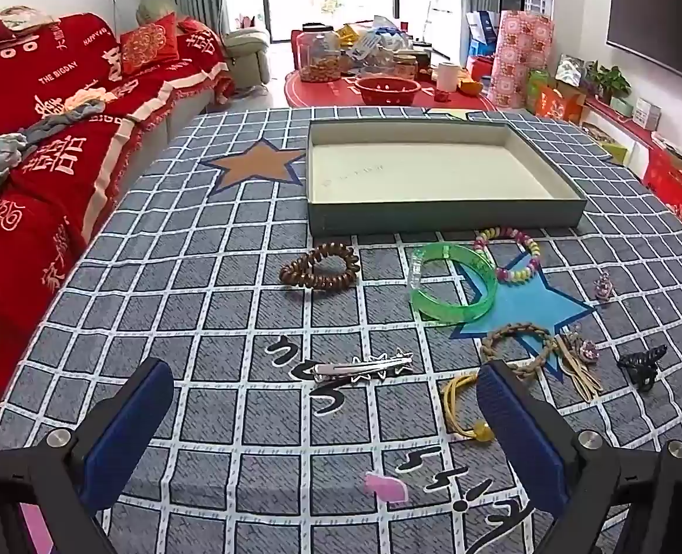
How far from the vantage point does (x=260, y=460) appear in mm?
180

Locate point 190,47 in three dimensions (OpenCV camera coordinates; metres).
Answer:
(-0.903, -1.379, 1.734)

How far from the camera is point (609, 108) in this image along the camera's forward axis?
165.0 centimetres

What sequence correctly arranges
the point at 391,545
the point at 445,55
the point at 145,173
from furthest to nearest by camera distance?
the point at 445,55 → the point at 145,173 → the point at 391,545

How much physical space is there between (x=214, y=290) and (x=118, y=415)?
21.0 centimetres

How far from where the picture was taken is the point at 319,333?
0.25 m

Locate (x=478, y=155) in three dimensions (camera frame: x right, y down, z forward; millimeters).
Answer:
(187, -161, 445)

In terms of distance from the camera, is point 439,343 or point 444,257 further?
point 444,257

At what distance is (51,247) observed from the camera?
67.0 cm

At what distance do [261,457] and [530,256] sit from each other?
0.898 ft

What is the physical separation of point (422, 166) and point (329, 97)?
2.465ft

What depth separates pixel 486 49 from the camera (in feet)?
8.29

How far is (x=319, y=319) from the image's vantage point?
25.5 cm

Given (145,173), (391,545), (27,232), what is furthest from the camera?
(27,232)

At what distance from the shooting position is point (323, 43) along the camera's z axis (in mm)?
1295

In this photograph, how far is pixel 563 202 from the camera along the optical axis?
308mm

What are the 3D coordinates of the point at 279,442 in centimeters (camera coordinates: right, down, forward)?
(-3.4, 9.4, 18.9)

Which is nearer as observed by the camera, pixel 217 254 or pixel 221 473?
pixel 221 473

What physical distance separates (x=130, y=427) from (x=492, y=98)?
2.90m

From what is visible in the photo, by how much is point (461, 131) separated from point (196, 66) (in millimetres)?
1872

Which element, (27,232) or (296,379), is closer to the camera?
(296,379)

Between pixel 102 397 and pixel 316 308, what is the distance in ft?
0.56

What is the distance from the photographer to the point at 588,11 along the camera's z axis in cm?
165.8
